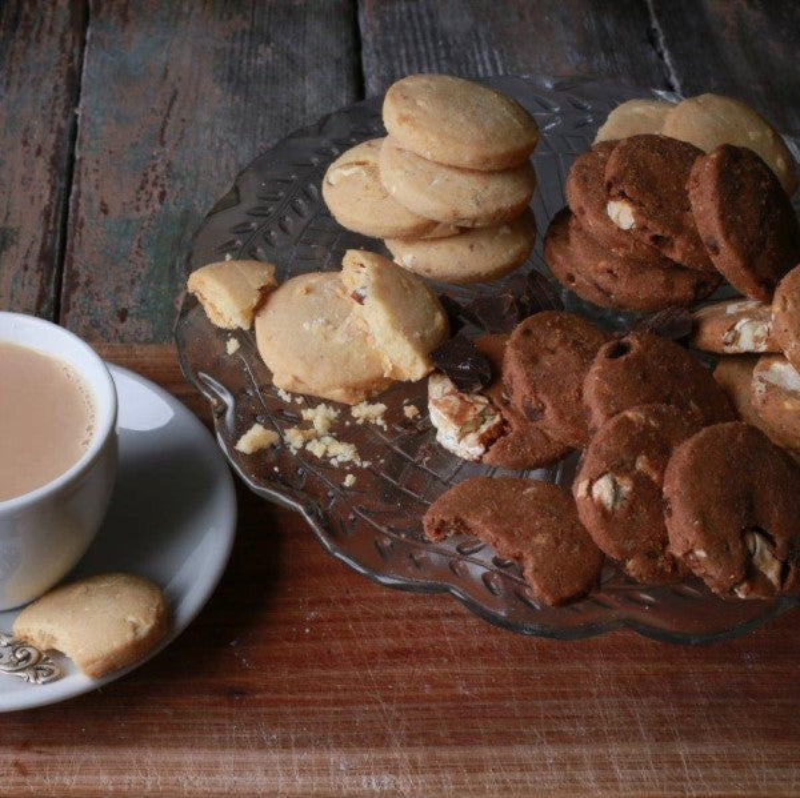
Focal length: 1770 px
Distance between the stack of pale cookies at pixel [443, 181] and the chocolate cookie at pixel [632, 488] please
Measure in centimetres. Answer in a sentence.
The 3D distance between the stack of pale cookies at pixel [443, 181] and the chocolate cookie at pixel [632, 488] comes to 15.6 centimetres.
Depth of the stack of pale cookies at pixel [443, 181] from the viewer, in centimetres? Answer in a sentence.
The stack of pale cookies at pixel [443, 181] is at a depth of 68.5 centimetres.
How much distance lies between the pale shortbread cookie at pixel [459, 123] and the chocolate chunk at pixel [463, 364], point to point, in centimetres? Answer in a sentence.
A straight line from the pale shortbread cookie at pixel [459, 123] to the chocolate chunk at pixel [463, 364] would be 10.1 centimetres long.
